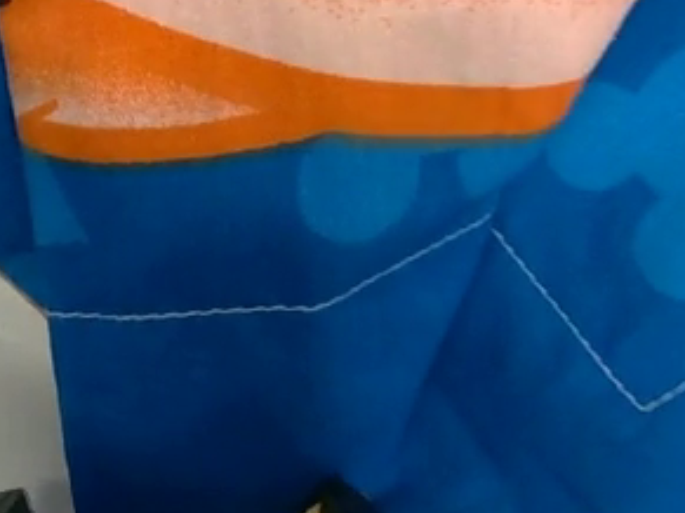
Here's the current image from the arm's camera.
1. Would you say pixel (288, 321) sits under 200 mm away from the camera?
yes
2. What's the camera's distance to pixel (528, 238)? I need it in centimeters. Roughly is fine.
It's about 13 cm away.
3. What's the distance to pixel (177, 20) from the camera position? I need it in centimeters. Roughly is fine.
It's about 9 cm away.
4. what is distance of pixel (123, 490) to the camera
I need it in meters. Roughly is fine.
Roughly 0.12 m from the viewpoint.
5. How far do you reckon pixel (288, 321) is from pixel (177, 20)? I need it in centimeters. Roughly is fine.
Just about 4 cm.
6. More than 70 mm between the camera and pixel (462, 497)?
yes
